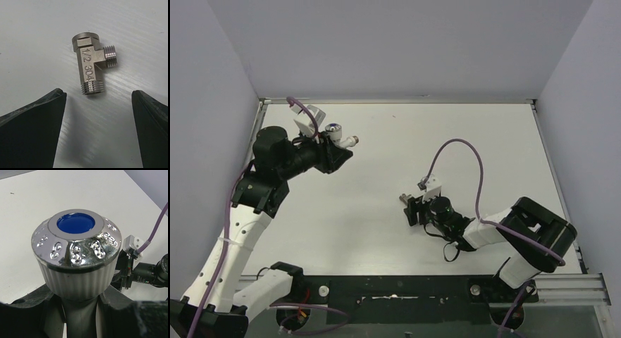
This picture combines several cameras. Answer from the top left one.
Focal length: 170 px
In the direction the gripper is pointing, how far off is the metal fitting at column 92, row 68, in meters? 0.015 metres along the approach axis.
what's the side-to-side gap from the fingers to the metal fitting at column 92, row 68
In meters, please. Best guess: 0.005 metres left.
